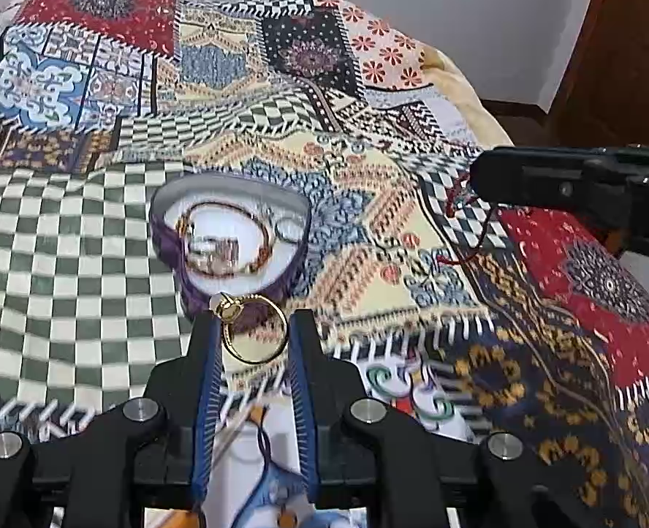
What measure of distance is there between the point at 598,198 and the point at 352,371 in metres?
0.083

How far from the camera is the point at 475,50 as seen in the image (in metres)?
1.749

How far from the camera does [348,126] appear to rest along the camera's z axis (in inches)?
18.40

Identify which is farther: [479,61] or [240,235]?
[479,61]

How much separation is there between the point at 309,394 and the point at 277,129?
350mm

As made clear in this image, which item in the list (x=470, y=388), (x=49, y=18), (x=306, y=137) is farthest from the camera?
(x=49, y=18)

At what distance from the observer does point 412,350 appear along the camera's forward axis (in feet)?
0.773

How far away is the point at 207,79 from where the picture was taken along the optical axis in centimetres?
56.3

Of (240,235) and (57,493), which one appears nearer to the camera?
(57,493)

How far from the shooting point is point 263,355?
0.783 feet

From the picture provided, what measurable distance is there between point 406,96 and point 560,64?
1.808 m

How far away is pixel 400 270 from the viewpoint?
0.274 metres

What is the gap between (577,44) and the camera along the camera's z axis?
1.745m

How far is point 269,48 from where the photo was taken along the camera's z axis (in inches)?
26.08

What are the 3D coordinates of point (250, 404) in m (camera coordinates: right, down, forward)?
(-0.034, 0.069, 0.211)

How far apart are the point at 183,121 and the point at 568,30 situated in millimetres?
2164

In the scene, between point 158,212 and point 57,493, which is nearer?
point 57,493

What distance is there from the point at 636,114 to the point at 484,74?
2.477ft

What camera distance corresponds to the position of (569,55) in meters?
1.826

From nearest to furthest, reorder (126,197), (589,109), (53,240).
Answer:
(53,240) < (126,197) < (589,109)

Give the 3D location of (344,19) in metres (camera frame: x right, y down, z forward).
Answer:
(0.047, -0.424, 0.705)

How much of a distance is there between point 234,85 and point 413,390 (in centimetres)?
47.1

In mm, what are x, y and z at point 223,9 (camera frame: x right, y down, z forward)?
(-160, -425, 653)
